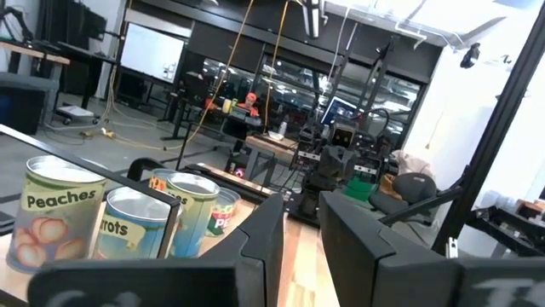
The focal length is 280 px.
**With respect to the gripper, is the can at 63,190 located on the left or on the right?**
I'm going with left.

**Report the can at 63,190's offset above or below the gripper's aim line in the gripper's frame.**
It's 53 mm down in the gripper's frame.

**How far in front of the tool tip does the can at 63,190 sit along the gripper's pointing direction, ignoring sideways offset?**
I'd say 113 mm.

